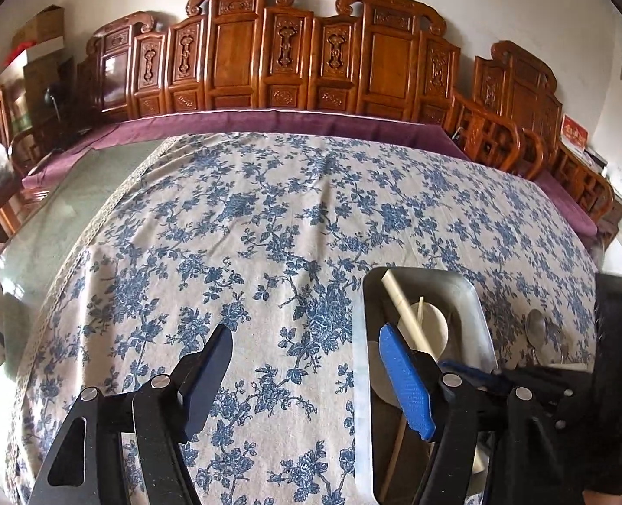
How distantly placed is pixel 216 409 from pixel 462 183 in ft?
1.91

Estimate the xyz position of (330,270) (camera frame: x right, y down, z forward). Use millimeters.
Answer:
(22, 20, 303)

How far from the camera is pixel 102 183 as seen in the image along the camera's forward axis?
16.40 inches

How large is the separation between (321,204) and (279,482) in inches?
13.66

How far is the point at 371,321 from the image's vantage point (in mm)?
258

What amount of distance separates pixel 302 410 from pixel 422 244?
26.6 centimetres

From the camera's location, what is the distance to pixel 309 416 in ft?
0.63

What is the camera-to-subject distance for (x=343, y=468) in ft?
0.53

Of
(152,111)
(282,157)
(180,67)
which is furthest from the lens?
(152,111)

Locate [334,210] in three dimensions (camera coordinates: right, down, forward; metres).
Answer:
(0.034, -0.060, 0.380)

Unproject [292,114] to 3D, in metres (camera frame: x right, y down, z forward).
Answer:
(-0.074, -0.576, 1.002)

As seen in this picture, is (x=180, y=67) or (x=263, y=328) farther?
(x=180, y=67)

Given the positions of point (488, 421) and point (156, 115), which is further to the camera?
point (156, 115)

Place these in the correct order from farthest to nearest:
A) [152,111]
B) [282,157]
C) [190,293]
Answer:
[152,111] → [282,157] → [190,293]

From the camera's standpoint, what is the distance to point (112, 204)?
1.201 feet

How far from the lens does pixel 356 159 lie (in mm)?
502

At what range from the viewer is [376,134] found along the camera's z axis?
0.90 m

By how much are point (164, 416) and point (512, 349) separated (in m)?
0.34

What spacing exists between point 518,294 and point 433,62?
1165 mm

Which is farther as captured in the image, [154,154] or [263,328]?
[154,154]

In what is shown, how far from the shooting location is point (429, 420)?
6.4 centimetres

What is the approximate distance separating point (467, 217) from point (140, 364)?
51.2cm

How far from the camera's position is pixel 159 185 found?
0.41 meters
